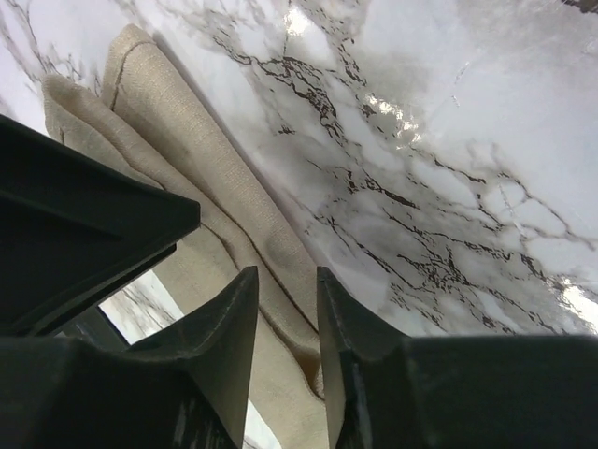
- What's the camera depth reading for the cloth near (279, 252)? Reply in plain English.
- It's 0.161 meters away.
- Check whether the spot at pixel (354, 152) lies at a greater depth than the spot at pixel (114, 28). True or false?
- false
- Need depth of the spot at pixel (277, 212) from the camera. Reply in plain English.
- 0.160 meters or so.
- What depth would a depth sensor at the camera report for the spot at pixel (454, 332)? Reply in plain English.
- Its depth is about 0.140 meters.
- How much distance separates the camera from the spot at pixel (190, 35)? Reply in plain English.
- I'd say 0.154 meters.
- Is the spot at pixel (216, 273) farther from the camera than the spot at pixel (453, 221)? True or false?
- true
